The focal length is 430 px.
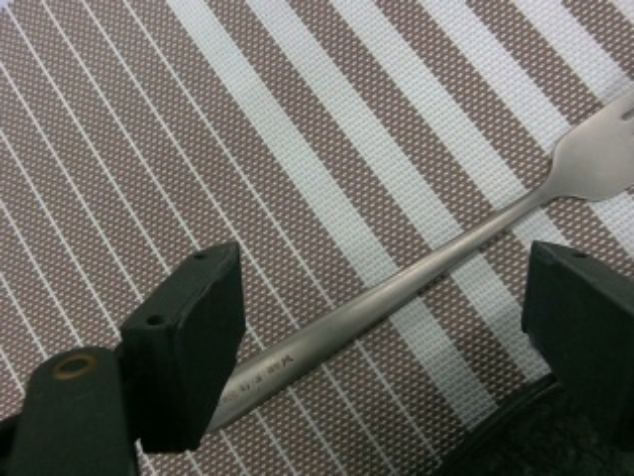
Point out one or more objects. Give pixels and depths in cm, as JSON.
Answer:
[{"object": "fork", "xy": [486, 233], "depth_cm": 12.5}]

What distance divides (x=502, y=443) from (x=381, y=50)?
12.2cm

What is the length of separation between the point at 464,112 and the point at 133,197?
0.370 ft

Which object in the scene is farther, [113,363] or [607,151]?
[607,151]

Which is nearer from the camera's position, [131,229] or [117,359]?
[117,359]

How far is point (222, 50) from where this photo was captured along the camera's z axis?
0.495ft

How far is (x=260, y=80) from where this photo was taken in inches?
5.78

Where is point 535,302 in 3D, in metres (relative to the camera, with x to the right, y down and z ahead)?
(0.047, 0.014, 0.088)

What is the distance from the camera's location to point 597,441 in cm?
10.1

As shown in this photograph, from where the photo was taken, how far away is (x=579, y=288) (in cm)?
7.4

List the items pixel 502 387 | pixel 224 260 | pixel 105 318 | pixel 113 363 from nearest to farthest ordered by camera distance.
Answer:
pixel 113 363 < pixel 224 260 < pixel 502 387 < pixel 105 318

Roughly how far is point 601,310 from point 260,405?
0.329ft

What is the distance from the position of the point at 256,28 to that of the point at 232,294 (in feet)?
0.333

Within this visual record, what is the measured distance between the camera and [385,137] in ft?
0.447

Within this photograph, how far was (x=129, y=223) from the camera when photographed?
0.490 feet

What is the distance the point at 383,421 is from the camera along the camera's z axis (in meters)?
0.126

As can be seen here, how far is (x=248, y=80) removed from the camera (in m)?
0.148

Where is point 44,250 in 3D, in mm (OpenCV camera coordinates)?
(-93, 4, 154)
